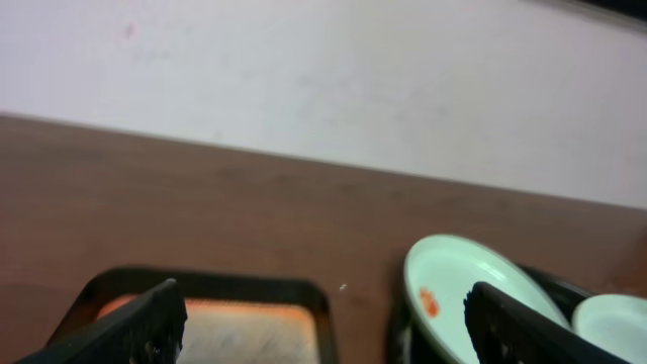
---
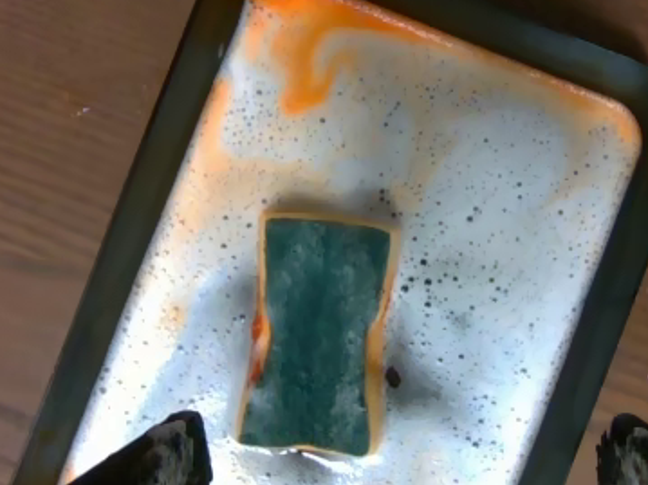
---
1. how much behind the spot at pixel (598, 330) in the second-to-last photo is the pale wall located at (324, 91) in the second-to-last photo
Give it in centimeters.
21.1 centimeters
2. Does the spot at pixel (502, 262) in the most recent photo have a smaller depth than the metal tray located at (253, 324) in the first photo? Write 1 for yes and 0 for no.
1
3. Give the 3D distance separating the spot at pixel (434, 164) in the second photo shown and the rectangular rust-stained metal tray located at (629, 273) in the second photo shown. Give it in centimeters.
9.6 centimeters
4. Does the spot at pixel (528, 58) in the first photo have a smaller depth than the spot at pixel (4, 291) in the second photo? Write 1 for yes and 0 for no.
0
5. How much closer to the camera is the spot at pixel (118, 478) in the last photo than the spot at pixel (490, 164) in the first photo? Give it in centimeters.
64.3 centimeters
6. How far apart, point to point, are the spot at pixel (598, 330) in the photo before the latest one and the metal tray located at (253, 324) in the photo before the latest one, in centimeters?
38.5 centimeters
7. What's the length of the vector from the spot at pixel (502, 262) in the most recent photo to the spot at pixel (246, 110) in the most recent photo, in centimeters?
12.4 centimeters
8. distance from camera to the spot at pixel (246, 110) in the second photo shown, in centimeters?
24.7 centimeters
